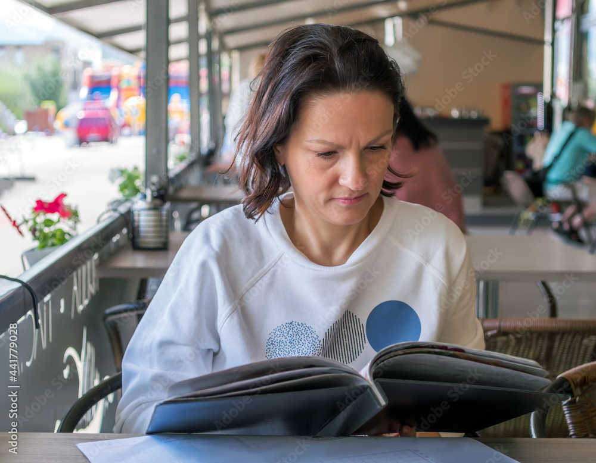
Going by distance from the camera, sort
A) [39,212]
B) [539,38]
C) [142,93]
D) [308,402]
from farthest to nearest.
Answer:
[539,38] > [142,93] > [39,212] > [308,402]

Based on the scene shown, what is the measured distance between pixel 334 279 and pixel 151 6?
273 cm

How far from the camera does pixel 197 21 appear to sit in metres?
5.67

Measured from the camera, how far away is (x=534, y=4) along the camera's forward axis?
1178 centimetres

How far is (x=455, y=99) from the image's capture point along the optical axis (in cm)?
1261

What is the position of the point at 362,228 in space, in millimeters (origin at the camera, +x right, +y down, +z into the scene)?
(130, -5, 1285)

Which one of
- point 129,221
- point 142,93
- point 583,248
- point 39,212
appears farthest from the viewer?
point 583,248

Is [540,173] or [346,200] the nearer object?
[346,200]

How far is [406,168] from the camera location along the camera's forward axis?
8.80ft

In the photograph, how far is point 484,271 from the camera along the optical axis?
2.14m

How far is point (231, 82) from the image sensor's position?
449 inches

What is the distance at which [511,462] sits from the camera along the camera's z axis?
0.78m

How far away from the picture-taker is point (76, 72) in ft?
7.75

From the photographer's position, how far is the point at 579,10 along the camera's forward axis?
925 cm

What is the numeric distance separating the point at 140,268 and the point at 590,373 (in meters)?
1.42

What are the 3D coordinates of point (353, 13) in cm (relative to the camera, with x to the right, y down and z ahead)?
(93, -369, 1072)

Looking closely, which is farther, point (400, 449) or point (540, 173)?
point (540, 173)

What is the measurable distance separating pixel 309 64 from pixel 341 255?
0.37 m

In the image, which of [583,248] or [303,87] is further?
[583,248]

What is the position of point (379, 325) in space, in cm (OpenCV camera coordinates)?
(15, 18, 120)

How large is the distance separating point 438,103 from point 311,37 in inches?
472

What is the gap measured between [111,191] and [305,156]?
7.24 feet

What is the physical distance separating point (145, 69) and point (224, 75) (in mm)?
7412
